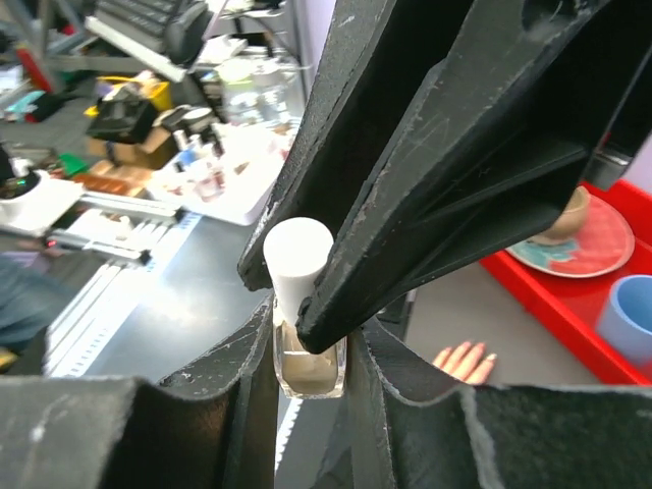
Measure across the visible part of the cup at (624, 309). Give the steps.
True size ≈ 9.4 cm
Endpoints: (624, 277), (624, 355)
Size in pixels = 355 - 277 = 78 px
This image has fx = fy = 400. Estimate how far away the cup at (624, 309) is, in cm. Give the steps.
Depth = focal length · true size / size in pixels = 400 · 9.4 / 78 = 48.2 cm
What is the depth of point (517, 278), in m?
0.585
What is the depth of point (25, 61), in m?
3.203
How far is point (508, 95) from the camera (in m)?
0.063
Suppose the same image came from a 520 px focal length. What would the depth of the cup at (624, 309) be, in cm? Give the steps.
Depth = focal length · true size / size in pixels = 520 · 9.4 / 78 = 62.7 cm
